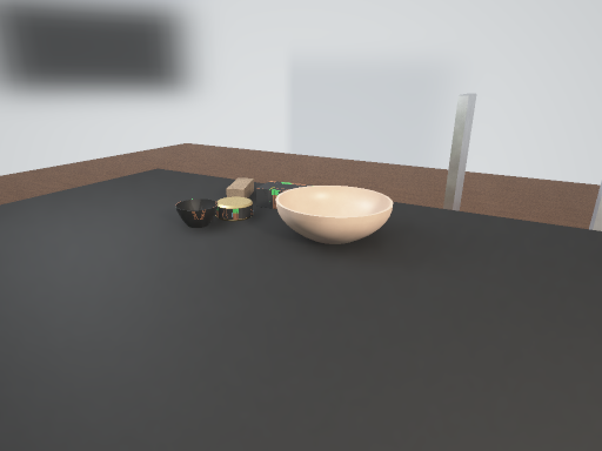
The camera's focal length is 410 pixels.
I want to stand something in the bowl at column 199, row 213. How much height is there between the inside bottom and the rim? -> 1.7 inches
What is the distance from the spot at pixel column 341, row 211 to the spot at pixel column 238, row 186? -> 12.1 inches
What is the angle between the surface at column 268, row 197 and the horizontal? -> 90 degrees
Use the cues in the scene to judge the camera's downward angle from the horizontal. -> 19 degrees
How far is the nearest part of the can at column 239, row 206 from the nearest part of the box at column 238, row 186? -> 2.5 inches
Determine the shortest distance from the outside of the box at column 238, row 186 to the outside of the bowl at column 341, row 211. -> 7.6 inches
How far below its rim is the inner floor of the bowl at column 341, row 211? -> 2.8 inches
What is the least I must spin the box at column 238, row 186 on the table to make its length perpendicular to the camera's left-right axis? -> 5 degrees
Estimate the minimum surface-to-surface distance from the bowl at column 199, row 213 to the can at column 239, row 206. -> 0.4 inches
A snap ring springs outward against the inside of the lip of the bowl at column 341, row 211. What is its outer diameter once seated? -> 8.7 inches
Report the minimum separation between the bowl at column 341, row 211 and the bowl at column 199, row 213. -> 5.3 inches
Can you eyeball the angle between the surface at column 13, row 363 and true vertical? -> 90 degrees
